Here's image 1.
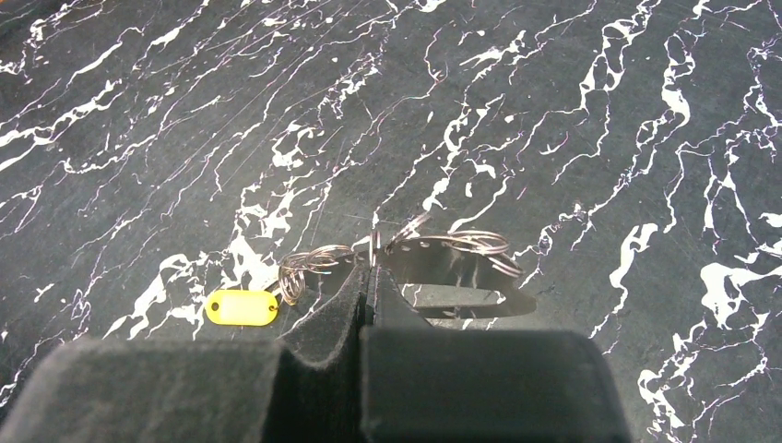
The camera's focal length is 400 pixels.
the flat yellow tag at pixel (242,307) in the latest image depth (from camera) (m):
0.261
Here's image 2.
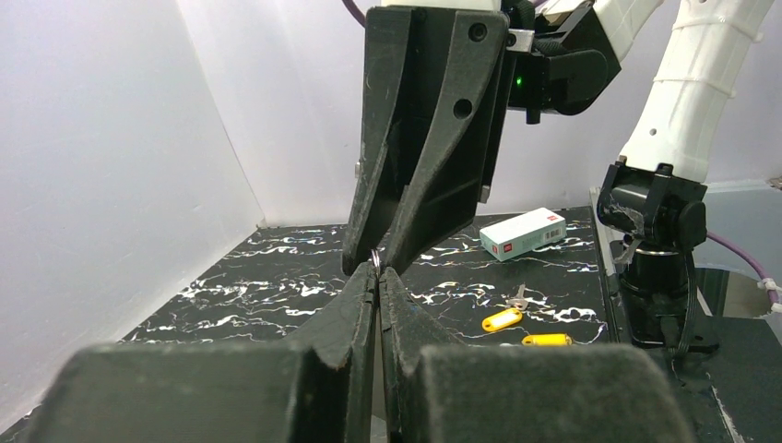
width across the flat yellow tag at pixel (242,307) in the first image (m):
0.024
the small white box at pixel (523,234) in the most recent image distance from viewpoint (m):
0.576
